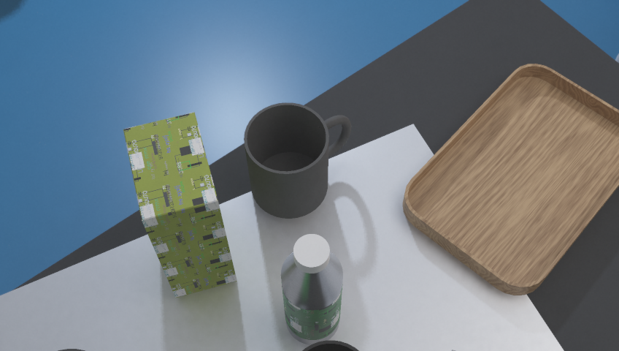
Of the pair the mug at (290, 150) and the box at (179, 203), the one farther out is the mug.
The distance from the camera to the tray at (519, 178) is 83.8 cm.
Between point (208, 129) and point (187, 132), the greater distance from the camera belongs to point (208, 129).
